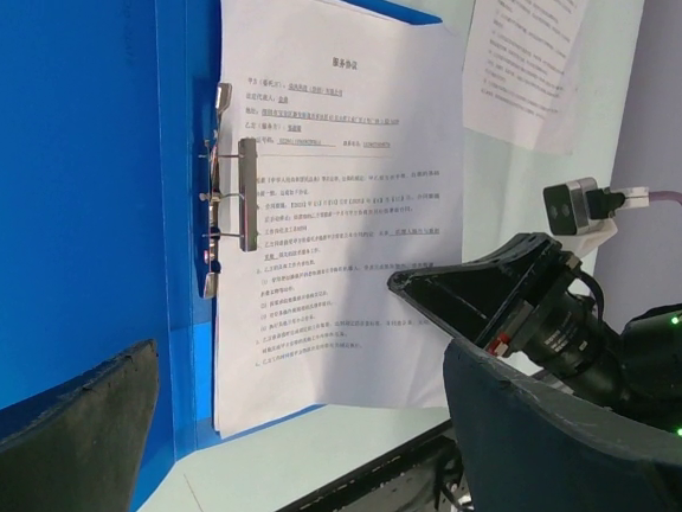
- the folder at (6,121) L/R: Left.
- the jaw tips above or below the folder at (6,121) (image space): Below.
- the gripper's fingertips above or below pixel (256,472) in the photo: Above.
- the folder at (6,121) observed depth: 23.8 cm.
